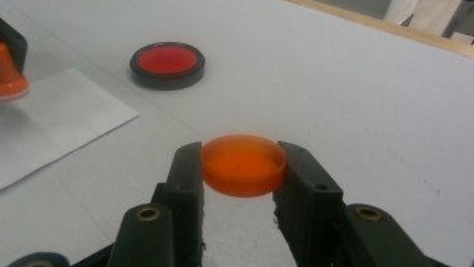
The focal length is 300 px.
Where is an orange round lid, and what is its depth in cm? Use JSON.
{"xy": [240, 180], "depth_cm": 8.5}
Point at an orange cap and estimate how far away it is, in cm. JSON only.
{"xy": [10, 90], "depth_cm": 18.8}
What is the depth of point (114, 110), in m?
0.23
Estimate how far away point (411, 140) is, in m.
0.22
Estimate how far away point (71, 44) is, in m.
0.32
